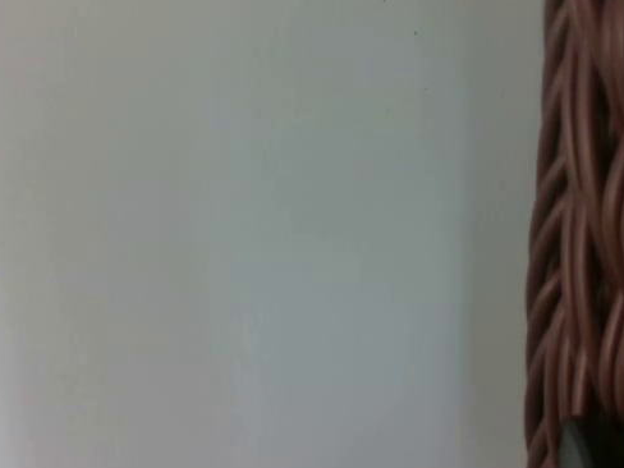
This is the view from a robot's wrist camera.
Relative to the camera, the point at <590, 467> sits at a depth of 0.120 m.
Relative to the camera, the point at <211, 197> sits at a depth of 0.252 m.
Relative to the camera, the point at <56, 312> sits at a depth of 0.239 m.
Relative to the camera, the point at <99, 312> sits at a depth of 0.244 m.
